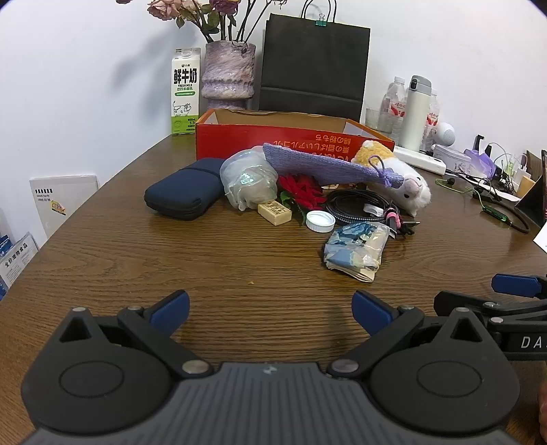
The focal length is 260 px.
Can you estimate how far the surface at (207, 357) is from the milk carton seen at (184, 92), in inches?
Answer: approx. 23.9 inches
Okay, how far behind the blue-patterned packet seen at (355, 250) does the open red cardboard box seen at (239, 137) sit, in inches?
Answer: approx. 6.0 inches
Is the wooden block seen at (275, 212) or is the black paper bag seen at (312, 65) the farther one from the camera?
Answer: the black paper bag
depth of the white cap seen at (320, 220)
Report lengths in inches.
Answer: approx. 9.9 inches
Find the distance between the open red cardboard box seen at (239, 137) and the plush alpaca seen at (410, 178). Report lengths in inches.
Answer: approx. 9.4 inches
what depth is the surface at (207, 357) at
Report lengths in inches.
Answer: approx. 5.2 inches
